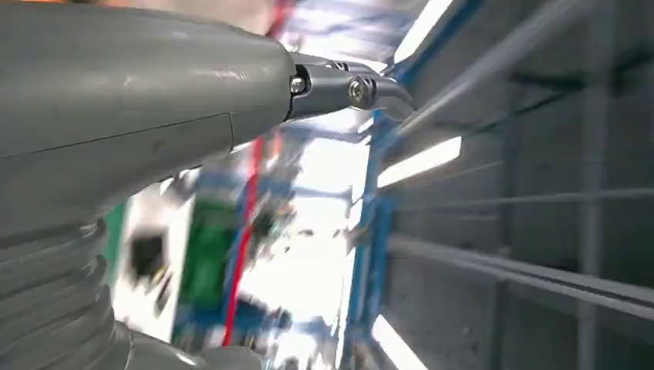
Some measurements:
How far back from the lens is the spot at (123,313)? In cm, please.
90.3
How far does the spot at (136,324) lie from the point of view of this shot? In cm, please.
100.3
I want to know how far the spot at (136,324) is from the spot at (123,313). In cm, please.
12.5
